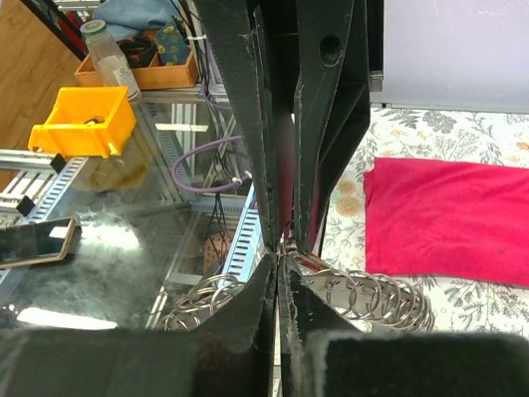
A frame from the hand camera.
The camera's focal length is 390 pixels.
Relative to the phone, is the magenta cloth at (498, 223) on the left or the right in the image?

right

Taking the magenta cloth at (498, 223) as reference, does the orange bin at (91, 131) lie to the right or left of it in the picture?

left

To reach the orange bin at (91, 131) in this image, which way should the magenta cloth at (498, 223) go vertically?

up

If the fingers spread to 30 centimetres, is the orange bin at (91, 131) narrow enough for them? Answer yes or no.

Yes

Down or up in the picture: which way must the phone go to end up at the orange bin at (91, 131)?

up

